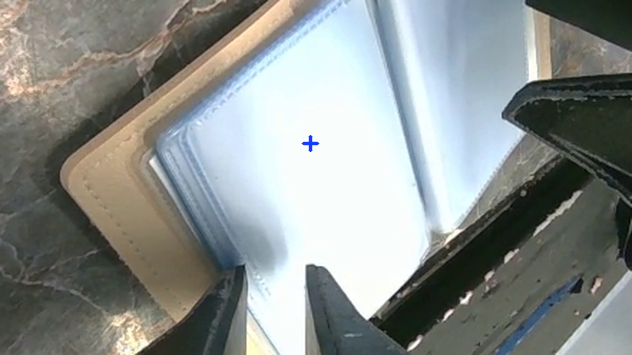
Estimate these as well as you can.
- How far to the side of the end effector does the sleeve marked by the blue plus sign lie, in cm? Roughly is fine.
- Right 1 centimeter
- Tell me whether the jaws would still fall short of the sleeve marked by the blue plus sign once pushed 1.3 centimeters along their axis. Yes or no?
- Yes
